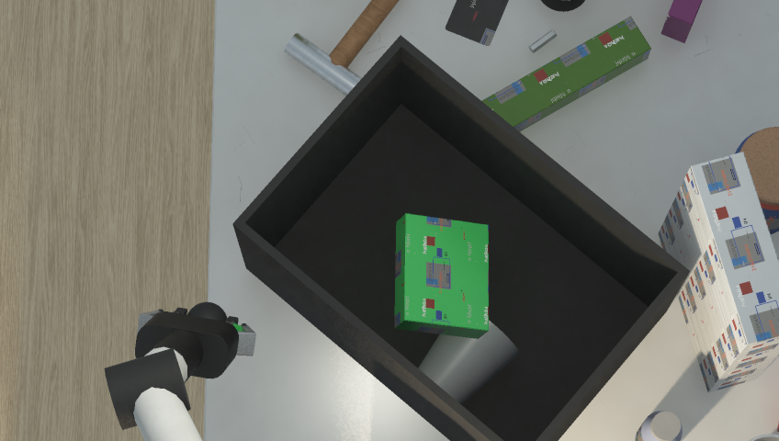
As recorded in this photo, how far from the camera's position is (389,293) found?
2.624m

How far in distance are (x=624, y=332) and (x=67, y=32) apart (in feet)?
3.509

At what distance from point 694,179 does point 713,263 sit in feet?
0.284

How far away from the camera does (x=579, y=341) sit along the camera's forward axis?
8.569ft

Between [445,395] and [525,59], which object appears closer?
[445,395]

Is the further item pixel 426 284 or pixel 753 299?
pixel 426 284

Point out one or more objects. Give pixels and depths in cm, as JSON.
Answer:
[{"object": "cup", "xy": [468, 361], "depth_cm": 253.1}, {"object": "box", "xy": [570, 75], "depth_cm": 263.9}]

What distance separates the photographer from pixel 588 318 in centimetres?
261.7

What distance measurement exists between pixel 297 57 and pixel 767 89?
523mm

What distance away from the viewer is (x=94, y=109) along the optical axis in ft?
10.838

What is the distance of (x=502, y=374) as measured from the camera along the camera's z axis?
260.4cm

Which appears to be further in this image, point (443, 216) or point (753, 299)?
point (443, 216)

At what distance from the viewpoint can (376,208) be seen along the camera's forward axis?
2.646m

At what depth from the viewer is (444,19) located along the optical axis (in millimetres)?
2697

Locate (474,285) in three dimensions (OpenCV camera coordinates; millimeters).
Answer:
(89, 68, 2515)

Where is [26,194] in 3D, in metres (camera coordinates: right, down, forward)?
(-0.494, -0.036, 3.277)

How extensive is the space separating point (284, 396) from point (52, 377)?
0.704 metres

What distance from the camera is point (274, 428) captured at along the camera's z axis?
2.595 metres
